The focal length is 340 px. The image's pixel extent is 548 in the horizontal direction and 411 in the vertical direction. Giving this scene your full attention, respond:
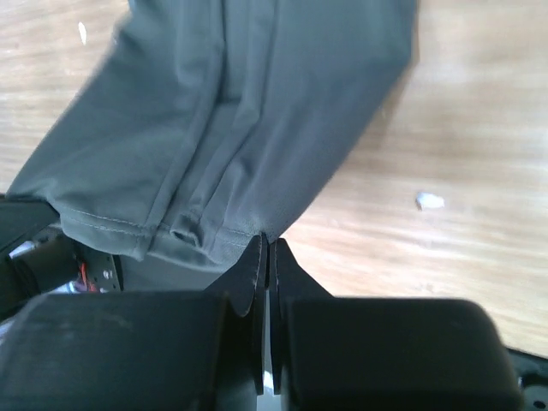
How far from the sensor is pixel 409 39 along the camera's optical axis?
0.609 ft

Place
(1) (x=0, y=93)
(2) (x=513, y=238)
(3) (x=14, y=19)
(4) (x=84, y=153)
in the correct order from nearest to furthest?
(2) (x=513, y=238), (4) (x=84, y=153), (3) (x=14, y=19), (1) (x=0, y=93)

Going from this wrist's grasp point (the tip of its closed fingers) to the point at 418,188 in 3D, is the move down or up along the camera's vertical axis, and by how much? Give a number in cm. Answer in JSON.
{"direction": "up", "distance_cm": 2.8}

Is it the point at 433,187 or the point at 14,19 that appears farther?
the point at 14,19

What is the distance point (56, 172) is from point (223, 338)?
217mm

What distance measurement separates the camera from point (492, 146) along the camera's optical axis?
18.5 cm

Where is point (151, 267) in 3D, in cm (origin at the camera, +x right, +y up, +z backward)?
(-14.2, -7.2, -38.6)

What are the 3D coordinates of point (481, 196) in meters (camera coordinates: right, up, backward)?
(0.122, 0.005, -0.196)

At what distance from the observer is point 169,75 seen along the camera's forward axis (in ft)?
0.823

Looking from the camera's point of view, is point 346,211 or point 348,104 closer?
point 348,104

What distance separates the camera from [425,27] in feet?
0.598

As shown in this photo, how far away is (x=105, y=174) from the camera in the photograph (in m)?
0.217

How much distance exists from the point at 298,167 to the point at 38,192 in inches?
6.31

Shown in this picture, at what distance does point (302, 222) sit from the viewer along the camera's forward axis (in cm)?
26.5

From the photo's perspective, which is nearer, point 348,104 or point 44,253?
point 348,104

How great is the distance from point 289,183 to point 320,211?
0.058 meters

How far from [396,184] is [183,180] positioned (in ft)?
0.472

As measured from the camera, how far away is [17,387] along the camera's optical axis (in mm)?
29

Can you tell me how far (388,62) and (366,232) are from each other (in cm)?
11.3

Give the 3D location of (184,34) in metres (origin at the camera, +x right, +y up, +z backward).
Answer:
(-0.065, 0.123, -0.240)

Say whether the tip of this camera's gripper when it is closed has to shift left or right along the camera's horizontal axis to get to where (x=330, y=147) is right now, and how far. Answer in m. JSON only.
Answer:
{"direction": "right", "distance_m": 0.037}

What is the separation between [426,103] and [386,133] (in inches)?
1.12

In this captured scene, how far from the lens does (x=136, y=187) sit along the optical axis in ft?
0.716

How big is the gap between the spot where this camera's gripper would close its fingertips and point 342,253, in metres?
0.121

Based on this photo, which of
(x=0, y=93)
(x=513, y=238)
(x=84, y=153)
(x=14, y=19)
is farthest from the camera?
(x=0, y=93)

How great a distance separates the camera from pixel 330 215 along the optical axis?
0.822ft

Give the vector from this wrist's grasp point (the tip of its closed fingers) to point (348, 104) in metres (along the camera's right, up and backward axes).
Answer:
(0.047, 0.080, -0.055)
